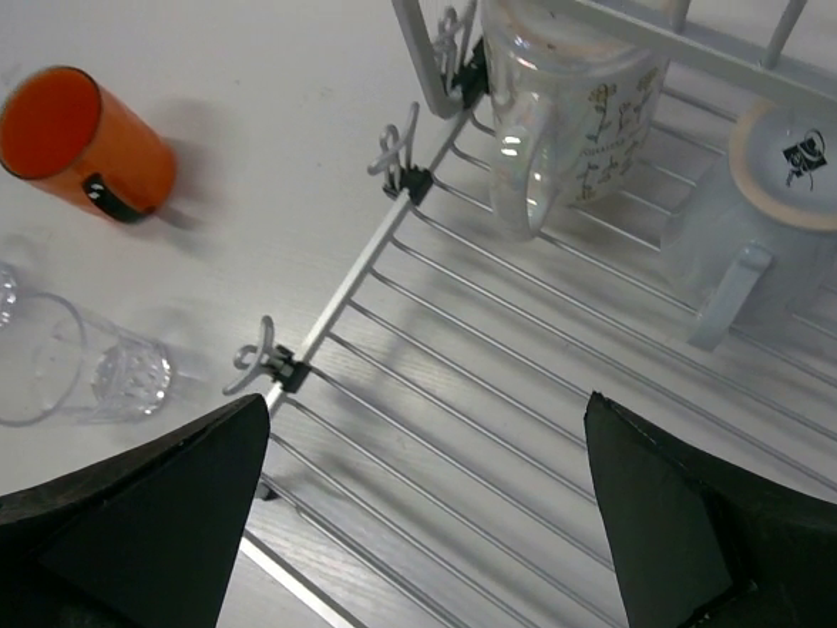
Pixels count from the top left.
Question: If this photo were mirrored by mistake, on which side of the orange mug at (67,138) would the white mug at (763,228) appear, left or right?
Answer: left

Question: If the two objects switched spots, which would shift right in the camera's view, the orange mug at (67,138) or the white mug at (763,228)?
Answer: the orange mug

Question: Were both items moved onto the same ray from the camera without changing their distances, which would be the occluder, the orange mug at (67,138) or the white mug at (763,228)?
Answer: the white mug

